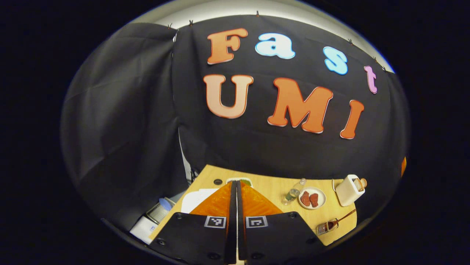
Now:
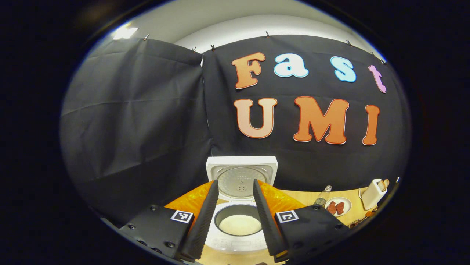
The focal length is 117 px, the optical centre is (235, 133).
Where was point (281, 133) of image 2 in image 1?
[254, 115]
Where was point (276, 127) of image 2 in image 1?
[249, 108]
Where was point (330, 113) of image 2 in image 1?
[311, 100]
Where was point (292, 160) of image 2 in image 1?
[264, 143]
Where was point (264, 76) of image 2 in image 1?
[243, 53]
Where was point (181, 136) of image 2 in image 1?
[144, 118]
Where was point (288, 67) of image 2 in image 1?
[273, 47]
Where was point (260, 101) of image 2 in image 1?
[233, 78]
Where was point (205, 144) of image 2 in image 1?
[171, 123]
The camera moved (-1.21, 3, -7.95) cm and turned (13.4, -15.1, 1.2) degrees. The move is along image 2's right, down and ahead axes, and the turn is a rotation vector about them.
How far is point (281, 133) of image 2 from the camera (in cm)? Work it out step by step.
Match in image 1: (254, 115)
Lens distortion: small
With the camera's turn undone = (254, 115) rotated by (-13.4, 15.1, -1.2) degrees = (288, 142)
Parallax in y = 142 - 133 = 9 px, too small to triangulate
Estimated depth ≈ 71.2 cm
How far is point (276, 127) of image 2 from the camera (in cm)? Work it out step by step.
Match in image 1: (249, 108)
Lens distortion: small
With the camera's turn undone = (249, 108) rotated by (-13.4, 15.1, -1.2) degrees = (281, 135)
Parallax in y = 135 - 127 = 8 px, too small to triangulate
Estimated depth ≈ 72.7 cm
